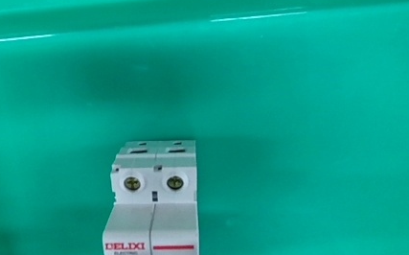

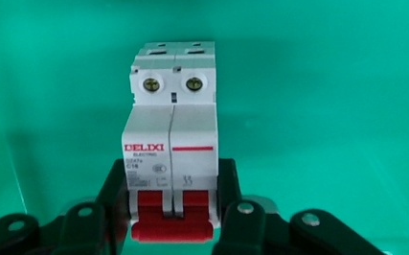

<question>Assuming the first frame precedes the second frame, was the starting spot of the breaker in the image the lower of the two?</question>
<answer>yes</answer>
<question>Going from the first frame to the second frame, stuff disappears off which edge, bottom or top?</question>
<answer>top</answer>
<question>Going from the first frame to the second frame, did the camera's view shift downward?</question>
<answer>yes</answer>
